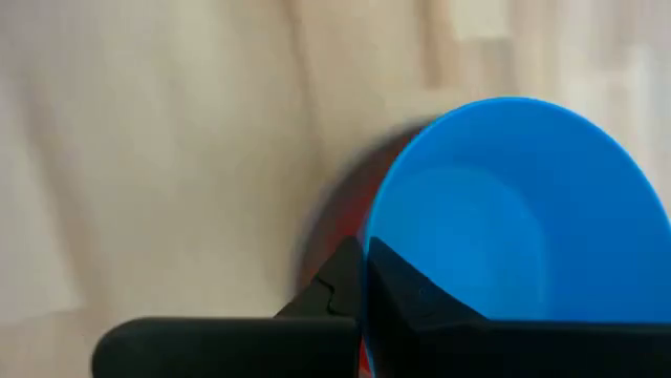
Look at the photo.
Question: What distance separates the point at x=543, y=274 from the camera? I need it in cm. Roughly is fine. Tell me briefly.
Answer: About 16 centimeters.

Question: Is the distance from the camera to the point at x=394, y=324 greater than the distance to the point at x=305, y=271? True or false?
Answer: False

Question: Which object has the greater depth, the point at x=520, y=80 or the point at x=169, y=230? Tell me briefly.
Answer: I think the point at x=520, y=80.

Question: At what distance from the camera does the point at x=213, y=131 appear? I need it in cm. Roughly is fine. Tell me briefly.
Answer: 18 centimeters, roughly.

